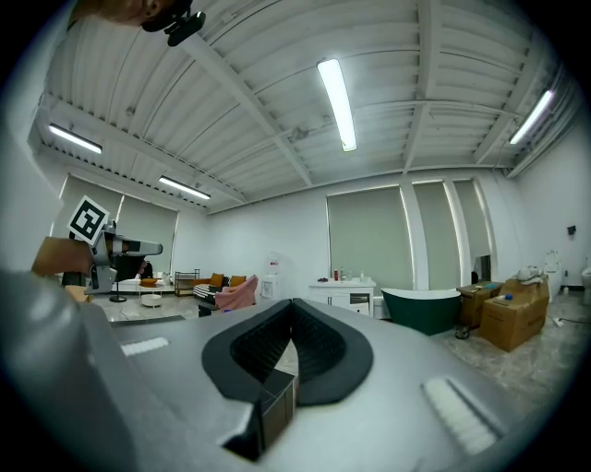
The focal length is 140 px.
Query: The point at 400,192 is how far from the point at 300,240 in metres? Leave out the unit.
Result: 2.82
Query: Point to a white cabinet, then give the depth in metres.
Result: 343,289, 2.38 metres
